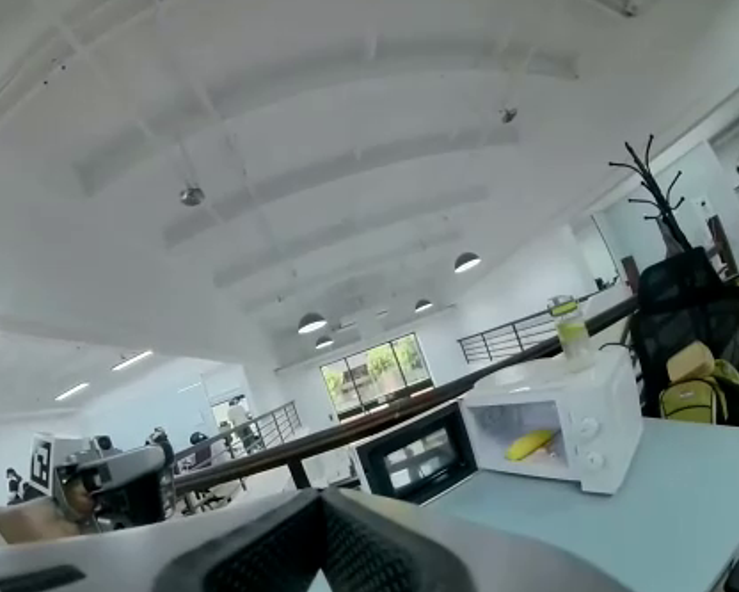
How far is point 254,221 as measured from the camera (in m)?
3.47

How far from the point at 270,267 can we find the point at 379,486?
4278 millimetres

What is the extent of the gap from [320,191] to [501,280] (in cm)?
442.2

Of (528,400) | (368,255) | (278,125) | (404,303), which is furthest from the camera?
(404,303)

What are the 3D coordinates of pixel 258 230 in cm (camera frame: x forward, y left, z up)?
(367.6, 155.5, 98.5)

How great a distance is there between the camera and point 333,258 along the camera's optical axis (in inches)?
201.16

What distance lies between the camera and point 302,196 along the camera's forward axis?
3.49 meters

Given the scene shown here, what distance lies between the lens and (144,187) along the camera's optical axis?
6.914 feet

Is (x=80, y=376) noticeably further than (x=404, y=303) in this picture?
No

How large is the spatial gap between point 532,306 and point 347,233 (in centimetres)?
387.1

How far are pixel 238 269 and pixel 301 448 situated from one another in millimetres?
4046

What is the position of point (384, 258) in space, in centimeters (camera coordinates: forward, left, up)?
(577.6, -32.2, 78.7)

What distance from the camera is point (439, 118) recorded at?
10.400 feet

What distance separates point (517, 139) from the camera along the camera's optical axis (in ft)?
12.97

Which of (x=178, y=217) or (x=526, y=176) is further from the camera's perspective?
(x=526, y=176)

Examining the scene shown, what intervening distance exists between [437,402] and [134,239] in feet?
11.85

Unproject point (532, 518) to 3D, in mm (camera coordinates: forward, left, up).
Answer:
(411, -364, -438)

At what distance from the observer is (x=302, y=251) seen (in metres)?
4.41

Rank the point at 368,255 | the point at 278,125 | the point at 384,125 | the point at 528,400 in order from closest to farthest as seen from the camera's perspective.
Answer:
the point at 528,400, the point at 278,125, the point at 384,125, the point at 368,255

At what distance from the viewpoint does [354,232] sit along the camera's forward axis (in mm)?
4571

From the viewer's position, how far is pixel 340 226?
4.49m

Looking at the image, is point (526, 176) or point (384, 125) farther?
point (526, 176)

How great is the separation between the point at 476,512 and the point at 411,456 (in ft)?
0.73
